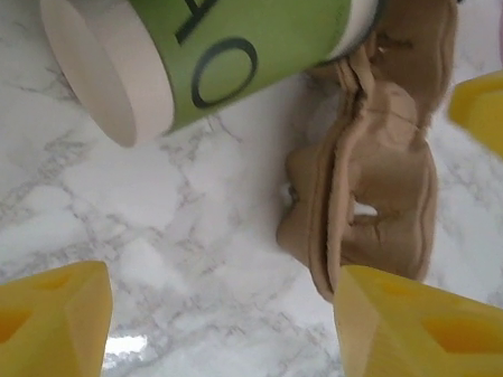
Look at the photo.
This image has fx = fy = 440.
Prompt: Along the tool's pointing axis, how far past the tip is the cup @ (233, 5)?
Response: Estimated 3.1 in.

Prompt: Before approaching the cup @ (233, 5), how far must I move horizontally and vertically to be lined up?
Response: I'd say 0.1 in to the right and 1.7 in up.

